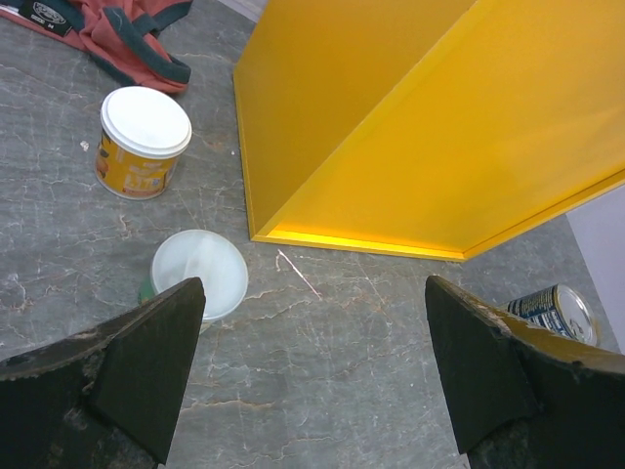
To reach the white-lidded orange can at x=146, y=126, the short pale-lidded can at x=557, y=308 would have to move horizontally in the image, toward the left.
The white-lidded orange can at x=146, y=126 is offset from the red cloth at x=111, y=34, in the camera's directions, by 2.3 inches right, 3.9 inches down and 2.1 inches back.
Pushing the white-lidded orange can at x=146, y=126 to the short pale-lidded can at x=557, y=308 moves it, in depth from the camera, farther
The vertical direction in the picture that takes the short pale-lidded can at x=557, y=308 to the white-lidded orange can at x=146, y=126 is up.
